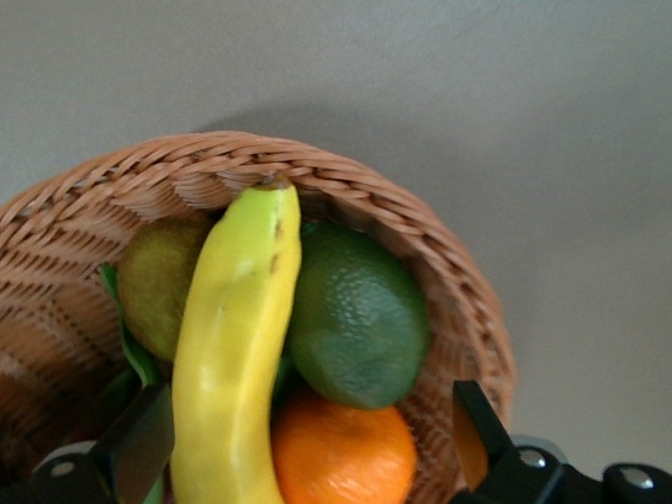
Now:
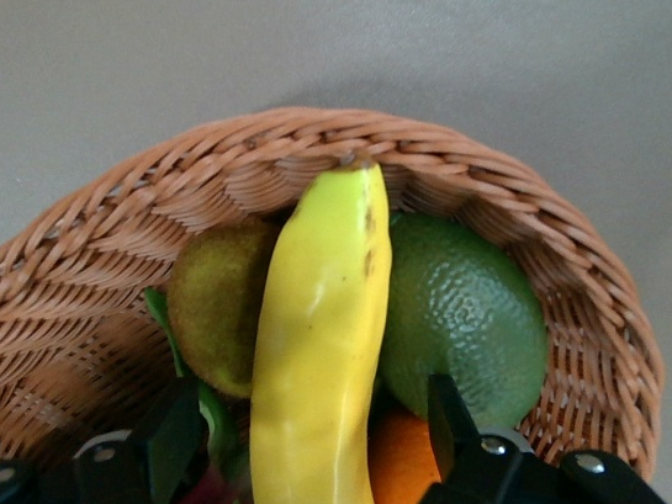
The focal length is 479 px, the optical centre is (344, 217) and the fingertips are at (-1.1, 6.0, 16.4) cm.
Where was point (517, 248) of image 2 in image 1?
[411, 260]
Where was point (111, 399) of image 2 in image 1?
[63, 357]
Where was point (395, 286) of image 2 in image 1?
[302, 283]
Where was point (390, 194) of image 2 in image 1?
[307, 208]
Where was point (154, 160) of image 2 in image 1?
[115, 161]
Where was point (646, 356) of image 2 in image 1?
[502, 359]
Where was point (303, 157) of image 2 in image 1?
[237, 172]
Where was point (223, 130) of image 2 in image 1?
[174, 143]
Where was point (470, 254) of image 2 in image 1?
[366, 263]
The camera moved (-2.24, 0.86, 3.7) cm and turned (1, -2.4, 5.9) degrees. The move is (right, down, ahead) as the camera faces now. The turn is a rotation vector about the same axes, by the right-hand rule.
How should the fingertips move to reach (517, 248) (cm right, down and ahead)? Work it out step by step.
In image 1: (411, 260)
Lens distortion: small
Corrected for the turn = (411, 260) rotated by (-1, 2.4, -5.9) degrees = (436, 261)
Shift in x = 436 - 517 = -81 px
Pixels from centre = 436 - 344 = 92 px
Depth = (focal length · move right - pixels from centre · move ahead) / shift = (479 · (-2.24) - 92 · 3.7) / (-81) = (-1072.96 - 340.4) / (-81) = -1413.36 / (-81) = 17.4 cm
Right of the camera = (x - centre x) · depth / focal length = (517 - 344) · 17.4 / 479 = 6.3 cm
Down from the camera = (y - centre y) · depth / focal length = (248 - 217) · 17.4 / 479 = 1.1 cm
Offset = (right, down, depth) - fingertips = (6.3, 1.1, 17.4) - (-1.1, 6.0, 16.4) = (7.4, -4.9, 1.0) cm
Would closing now pinch that exact spot? no
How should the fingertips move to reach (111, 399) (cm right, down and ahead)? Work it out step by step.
In image 1: (63, 357)
Lens distortion: small
Corrected for the turn = (63, 357) rotated by (-1, 2.4, -5.9) degrees = (104, 390)
Shift in y = 390 - 399 = -9 px, too small to triangulate
Estimated depth ≈ 22.1 cm
Right of the camera ≈ -10.9 cm
Down from the camera ≈ 8.5 cm
Offset = (right, down, depth) - fingertips = (-10.9, 8.5, 22.1) - (-1.1, 6.0, 16.4) = (-9.8, 2.5, 5.7) cm
Would closing now pinch that exact spot? no
